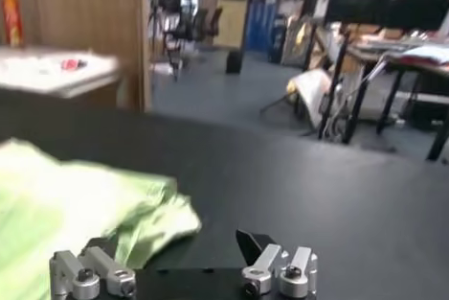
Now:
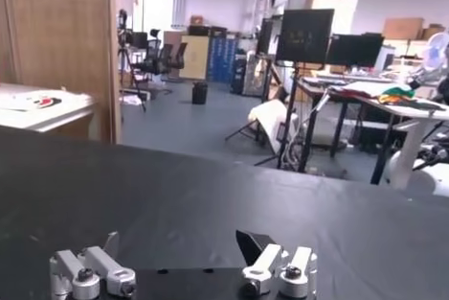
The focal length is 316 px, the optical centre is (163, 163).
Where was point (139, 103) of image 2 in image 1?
[170, 71]
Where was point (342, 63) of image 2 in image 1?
[400, 27]
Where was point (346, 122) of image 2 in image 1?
[398, 94]
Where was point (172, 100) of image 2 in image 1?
[206, 69]
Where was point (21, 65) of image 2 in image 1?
[48, 27]
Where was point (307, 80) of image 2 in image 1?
[359, 47]
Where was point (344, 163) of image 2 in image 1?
[393, 140]
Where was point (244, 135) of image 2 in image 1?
[282, 107]
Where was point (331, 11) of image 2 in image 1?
out of view
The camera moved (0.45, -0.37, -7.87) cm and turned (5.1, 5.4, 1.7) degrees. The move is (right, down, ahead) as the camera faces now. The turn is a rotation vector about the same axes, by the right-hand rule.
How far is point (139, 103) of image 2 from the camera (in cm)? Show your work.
Same point in image 1: (170, 71)
Lens distortion: small
With the camera's turn undone = (170, 71) rotated by (-5.1, -5.4, -1.7) degrees = (138, 101)
Parallax in y = 101 - 103 = -2 px, too small to triangulate
Estimated depth ≈ 491.7 cm
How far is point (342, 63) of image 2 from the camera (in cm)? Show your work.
Same point in image 1: (400, 27)
Lens distortion: small
With the camera's turn undone = (400, 27) rotated by (-5.1, -5.4, -1.7) degrees = (347, 60)
Parallax in x = 347 - 342 = 5 px, too small to triangulate
Estimated depth ≈ 345.6 cm
